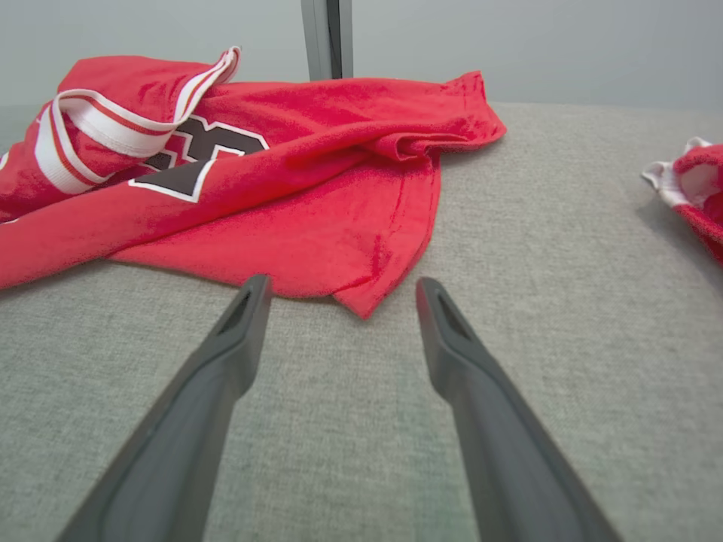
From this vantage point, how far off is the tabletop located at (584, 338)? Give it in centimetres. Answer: 13.4 centimetres
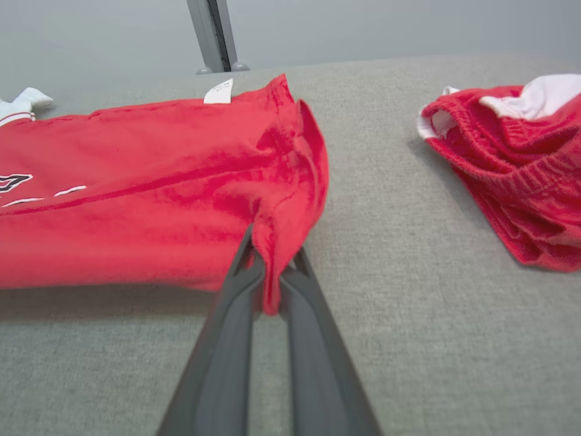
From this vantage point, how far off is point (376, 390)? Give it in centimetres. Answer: 13.2 centimetres
